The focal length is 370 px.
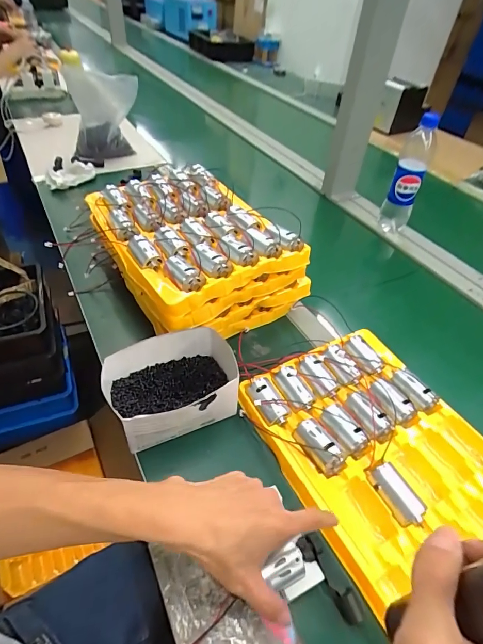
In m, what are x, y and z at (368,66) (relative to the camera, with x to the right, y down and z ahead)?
(0.269, -0.543, 0.790)

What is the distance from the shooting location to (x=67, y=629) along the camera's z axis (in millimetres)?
431

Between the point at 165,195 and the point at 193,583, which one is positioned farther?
the point at 165,195

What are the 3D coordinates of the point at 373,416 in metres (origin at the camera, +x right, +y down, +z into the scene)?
(0.163, 0.117, 0.458)

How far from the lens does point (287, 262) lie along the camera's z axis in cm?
52.4

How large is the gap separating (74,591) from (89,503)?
0.972 feet

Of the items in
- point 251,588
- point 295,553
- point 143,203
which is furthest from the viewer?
point 143,203

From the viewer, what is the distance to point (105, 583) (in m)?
0.48

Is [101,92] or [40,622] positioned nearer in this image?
[40,622]

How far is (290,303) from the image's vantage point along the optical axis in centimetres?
60.6

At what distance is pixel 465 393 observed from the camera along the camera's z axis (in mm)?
737

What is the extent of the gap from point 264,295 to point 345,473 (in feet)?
0.86

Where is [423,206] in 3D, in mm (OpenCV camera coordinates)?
(543, -344, 1107)

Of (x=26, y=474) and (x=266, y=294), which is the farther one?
(x=266, y=294)

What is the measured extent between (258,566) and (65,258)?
0.62m

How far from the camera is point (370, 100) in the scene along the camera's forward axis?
2.750ft

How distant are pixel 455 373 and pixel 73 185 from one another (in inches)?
36.14

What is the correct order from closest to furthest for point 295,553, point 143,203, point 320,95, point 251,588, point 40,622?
point 251,588 < point 295,553 < point 40,622 < point 143,203 < point 320,95

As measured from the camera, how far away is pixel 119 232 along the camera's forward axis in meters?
0.54

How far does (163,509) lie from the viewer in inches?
11.23

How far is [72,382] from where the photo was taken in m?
1.04

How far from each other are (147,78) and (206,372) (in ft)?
4.22

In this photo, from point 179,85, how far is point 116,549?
4.777ft
